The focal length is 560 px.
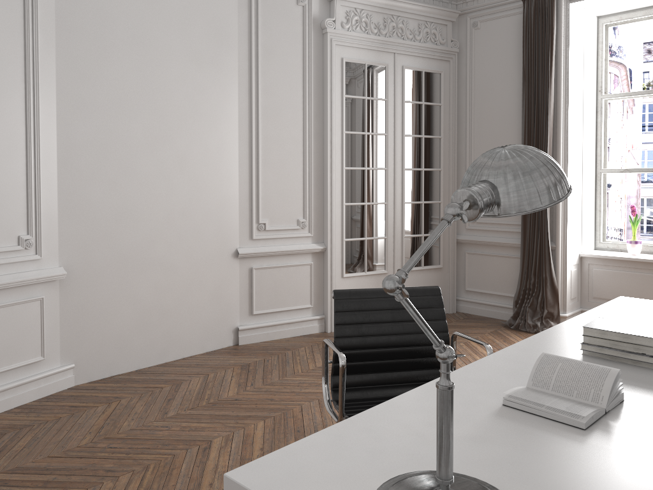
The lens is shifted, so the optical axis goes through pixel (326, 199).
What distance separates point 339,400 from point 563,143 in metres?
4.03

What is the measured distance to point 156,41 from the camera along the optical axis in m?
4.19

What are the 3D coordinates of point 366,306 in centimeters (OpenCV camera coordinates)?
(17, 44, 234)

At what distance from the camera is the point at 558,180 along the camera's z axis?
1080 millimetres

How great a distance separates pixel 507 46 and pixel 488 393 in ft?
15.2

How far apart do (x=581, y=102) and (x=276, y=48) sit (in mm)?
2937

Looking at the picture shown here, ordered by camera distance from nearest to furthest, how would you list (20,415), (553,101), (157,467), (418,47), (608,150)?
1. (157,467)
2. (20,415)
3. (553,101)
4. (418,47)
5. (608,150)

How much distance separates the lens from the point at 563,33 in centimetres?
516

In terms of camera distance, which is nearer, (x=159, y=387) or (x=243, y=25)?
(x=159, y=387)

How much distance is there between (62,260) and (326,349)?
7.48 feet

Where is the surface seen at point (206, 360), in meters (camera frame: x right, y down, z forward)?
(-0.92, 1.24, 4.35)

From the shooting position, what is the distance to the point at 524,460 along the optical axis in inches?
49.4

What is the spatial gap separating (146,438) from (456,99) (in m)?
4.34

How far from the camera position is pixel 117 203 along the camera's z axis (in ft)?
13.1

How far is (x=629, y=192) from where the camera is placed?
26.1ft

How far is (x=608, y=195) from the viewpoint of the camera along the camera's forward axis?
8.11 m

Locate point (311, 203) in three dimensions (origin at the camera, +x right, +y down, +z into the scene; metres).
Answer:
(-0.14, 0.04, 5.11)

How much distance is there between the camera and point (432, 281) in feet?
19.0

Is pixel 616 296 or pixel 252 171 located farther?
pixel 616 296

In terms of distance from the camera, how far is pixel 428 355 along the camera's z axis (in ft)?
7.71

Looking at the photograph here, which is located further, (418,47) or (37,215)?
(418,47)

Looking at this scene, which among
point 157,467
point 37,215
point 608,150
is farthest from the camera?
point 608,150

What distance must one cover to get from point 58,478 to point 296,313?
2659 millimetres
